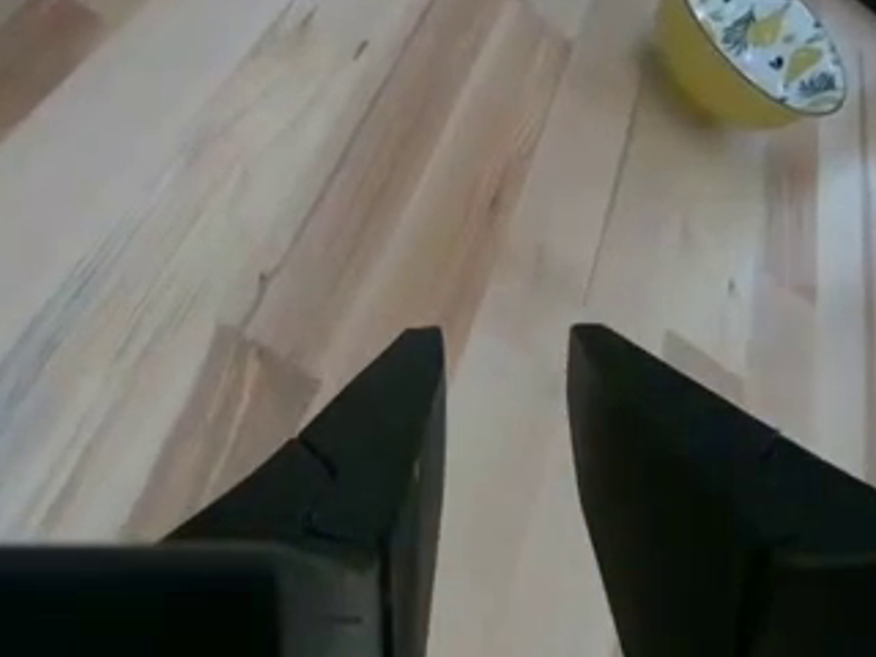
What lateral offset separates the patterned mini bowl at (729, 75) from the gripper's fingertips? Tell me briefly.
Answer: Around 13.9 centimeters to the right.
